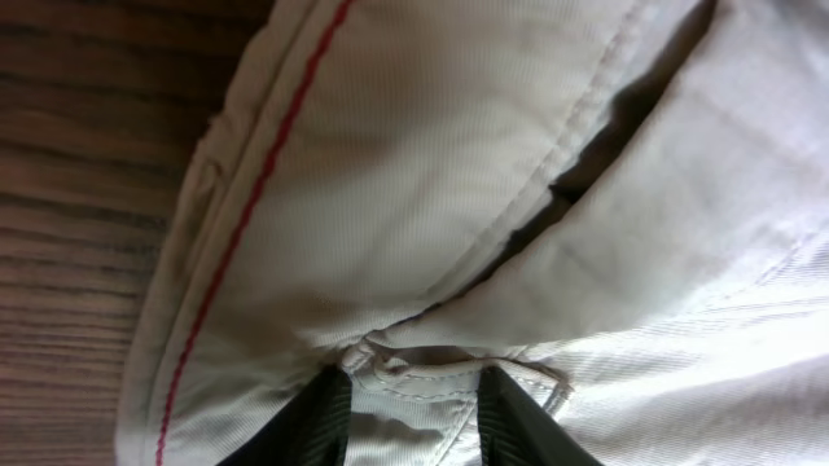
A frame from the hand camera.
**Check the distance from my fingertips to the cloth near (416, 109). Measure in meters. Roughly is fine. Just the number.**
0.06

